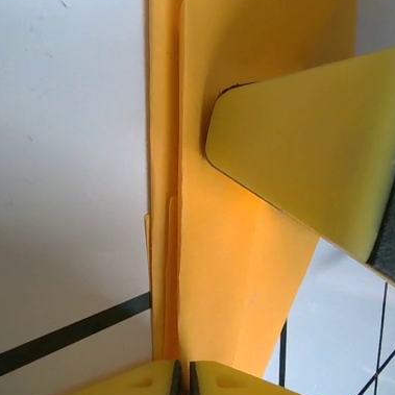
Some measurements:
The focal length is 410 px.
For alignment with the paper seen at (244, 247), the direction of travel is right.
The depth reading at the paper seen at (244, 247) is eleven centimetres.
